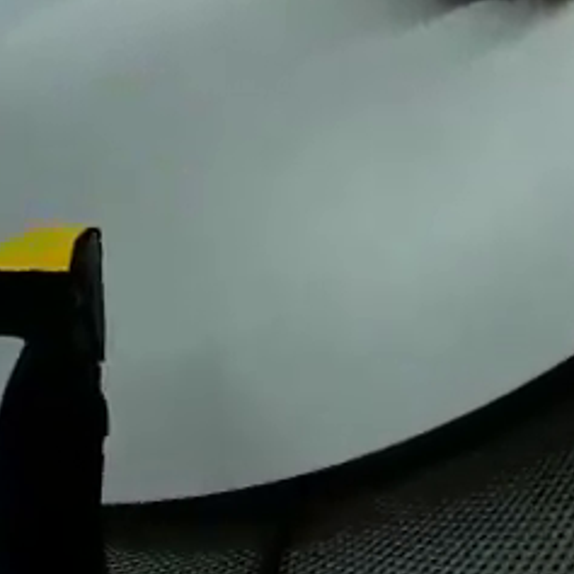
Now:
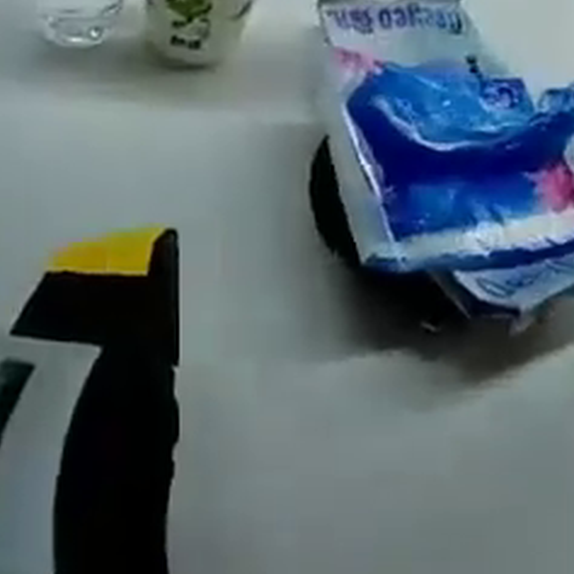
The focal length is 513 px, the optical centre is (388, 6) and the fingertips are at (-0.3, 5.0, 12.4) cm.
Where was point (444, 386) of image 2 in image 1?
[527, 14]
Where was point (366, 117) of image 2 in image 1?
out of view
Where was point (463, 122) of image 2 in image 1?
out of view
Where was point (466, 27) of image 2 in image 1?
out of view
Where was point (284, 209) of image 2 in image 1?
out of view
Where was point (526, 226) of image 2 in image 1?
out of view
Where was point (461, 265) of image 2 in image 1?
out of view
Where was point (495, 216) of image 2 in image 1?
out of view
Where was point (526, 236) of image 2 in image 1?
out of view
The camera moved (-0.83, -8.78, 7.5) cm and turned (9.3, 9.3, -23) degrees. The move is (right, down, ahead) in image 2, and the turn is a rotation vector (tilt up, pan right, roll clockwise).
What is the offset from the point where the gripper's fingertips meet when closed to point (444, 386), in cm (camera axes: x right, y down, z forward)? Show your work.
Match in image 1: (527, 14)
Lens distortion: too large to triangulate
Depth ≈ 15.8 cm
Right of the camera ≈ 2.2 cm
Down from the camera ≈ 14.7 cm
Offset = (right, down, depth) - fingertips = (2.2, 14.7, 15.8) - (-0.3, 5.0, 12.4) = (2.5, 9.7, 3.4) cm
If I closed now, would that point be between the fingertips? no
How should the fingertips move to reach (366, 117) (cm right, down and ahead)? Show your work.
Match in image 1: out of view, so can't triangulate
Depth ≈ 17.3 cm
Right of the camera = (x - centre x) × depth / focal length = (366 - 388) × 17.3 / 513 = -0.7 cm
Down from the camera = (y - centre y) × depth / focal length = (117 - 6) × 17.3 / 513 = 3.7 cm
Offset = (right, down, depth) - fingertips = (-0.7, 3.7, 17.3) - (-0.3, 5.0, 12.4) = (-0.4, -1.3, 4.9) cm
If I closed now, would that point be between the fingertips? no
